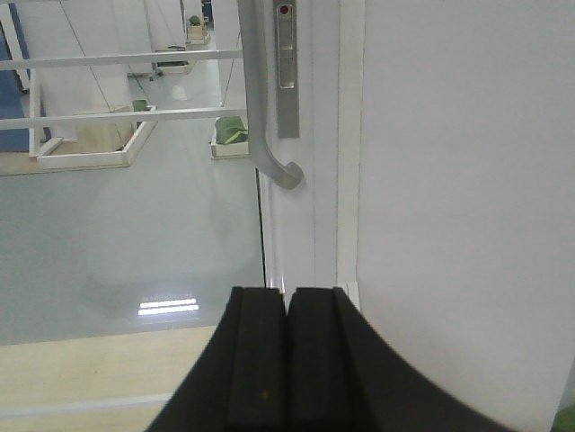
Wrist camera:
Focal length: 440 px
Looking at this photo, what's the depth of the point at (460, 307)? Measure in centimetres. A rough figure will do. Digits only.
70

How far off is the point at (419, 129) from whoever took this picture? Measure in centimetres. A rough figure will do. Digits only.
58

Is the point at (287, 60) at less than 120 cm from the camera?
Yep

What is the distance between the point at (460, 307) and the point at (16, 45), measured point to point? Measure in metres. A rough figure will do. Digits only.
0.70

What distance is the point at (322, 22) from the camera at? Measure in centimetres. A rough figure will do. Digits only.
51

